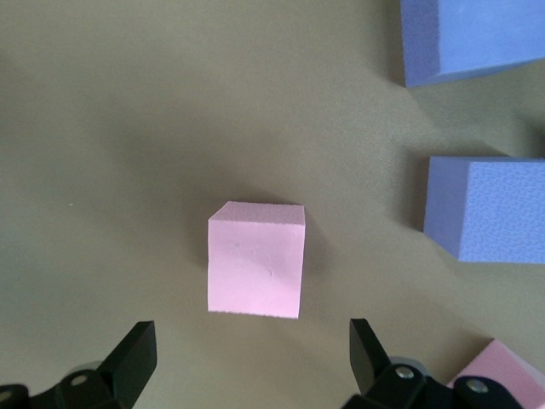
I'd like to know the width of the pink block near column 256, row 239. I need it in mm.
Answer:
56
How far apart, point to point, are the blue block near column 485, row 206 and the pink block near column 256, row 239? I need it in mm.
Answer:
134
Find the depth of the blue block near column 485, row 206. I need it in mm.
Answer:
188
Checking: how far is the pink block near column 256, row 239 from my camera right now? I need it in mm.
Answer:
195
